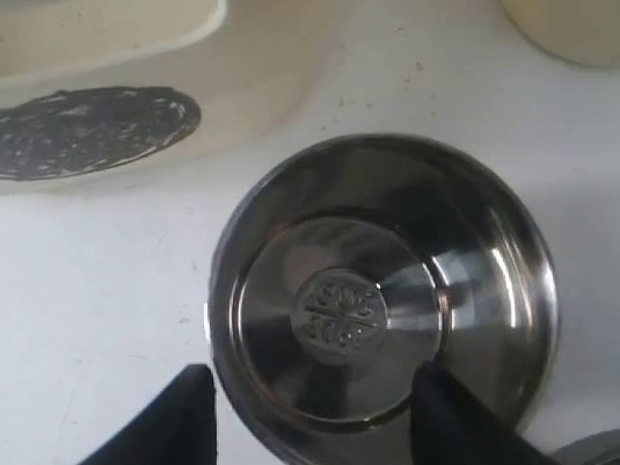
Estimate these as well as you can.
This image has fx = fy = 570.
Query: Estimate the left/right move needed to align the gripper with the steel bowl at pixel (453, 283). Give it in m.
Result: right by 0.042
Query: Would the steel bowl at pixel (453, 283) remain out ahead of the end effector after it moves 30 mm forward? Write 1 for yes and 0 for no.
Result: 1
